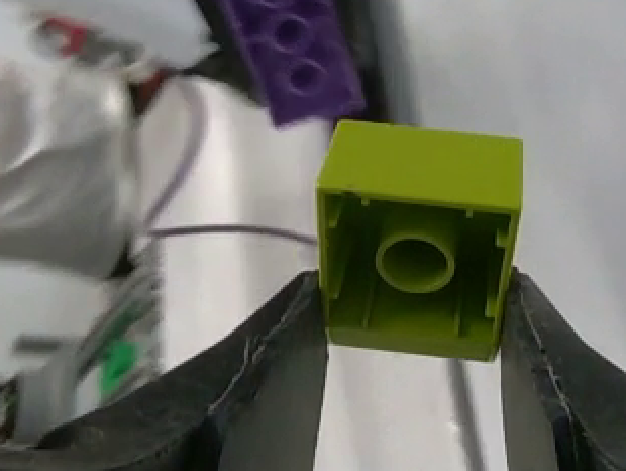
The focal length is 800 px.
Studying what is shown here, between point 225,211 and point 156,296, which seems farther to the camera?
point 156,296

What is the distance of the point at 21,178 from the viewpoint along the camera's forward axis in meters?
1.370

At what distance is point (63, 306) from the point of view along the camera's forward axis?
2.471 metres

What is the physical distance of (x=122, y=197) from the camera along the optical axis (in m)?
1.458

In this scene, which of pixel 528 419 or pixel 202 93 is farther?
pixel 202 93

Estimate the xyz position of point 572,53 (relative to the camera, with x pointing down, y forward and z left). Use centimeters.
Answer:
(-11.0, 45.7, -15.6)

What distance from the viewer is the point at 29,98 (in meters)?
1.401

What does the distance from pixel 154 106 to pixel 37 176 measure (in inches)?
12.58

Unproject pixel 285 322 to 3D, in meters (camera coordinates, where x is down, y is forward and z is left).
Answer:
(0.012, 0.117, 0.004)

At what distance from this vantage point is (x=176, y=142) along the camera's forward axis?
1.068 meters

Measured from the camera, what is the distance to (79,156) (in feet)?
4.658

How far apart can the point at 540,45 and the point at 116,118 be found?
3.628 ft

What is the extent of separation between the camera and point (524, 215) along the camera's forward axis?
18.67 inches

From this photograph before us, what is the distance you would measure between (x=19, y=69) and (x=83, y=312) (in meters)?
1.202

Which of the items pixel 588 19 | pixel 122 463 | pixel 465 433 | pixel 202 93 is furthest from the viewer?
pixel 202 93

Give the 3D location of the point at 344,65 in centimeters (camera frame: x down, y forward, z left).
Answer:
(-5.6, 26.0, -1.1)

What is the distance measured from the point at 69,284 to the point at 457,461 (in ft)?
7.087

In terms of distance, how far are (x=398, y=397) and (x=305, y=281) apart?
43.2 centimetres

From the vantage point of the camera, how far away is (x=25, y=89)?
55.19 inches

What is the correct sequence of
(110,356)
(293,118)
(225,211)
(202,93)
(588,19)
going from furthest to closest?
(110,356) > (202,93) > (225,211) > (588,19) > (293,118)

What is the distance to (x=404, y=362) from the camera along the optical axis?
55.2 cm

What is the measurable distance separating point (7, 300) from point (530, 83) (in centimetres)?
218.1

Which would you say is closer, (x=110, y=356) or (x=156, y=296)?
(x=156, y=296)
